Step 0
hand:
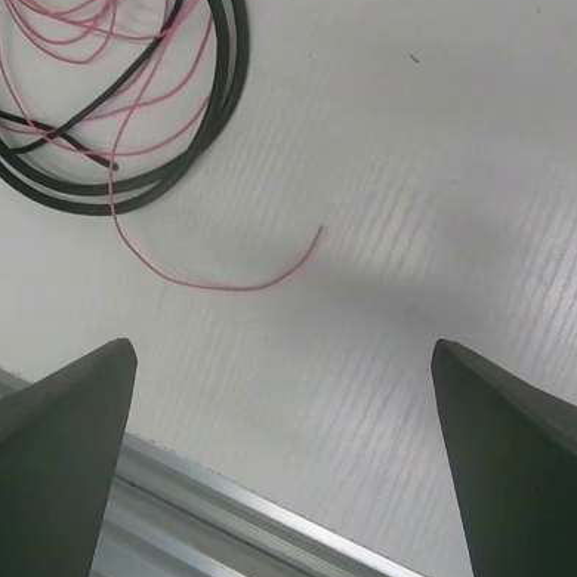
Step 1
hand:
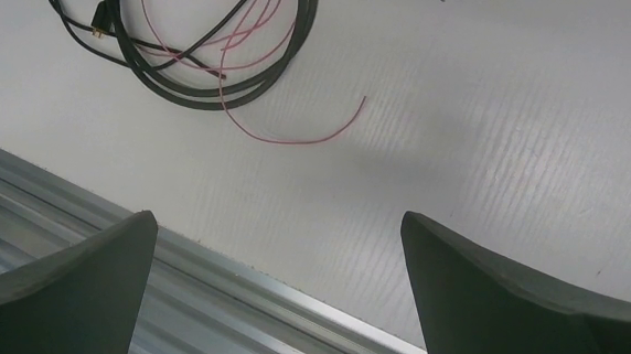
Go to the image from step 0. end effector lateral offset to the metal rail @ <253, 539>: Left by 0.013 meters
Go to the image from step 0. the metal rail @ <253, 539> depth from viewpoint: 0.274 meters
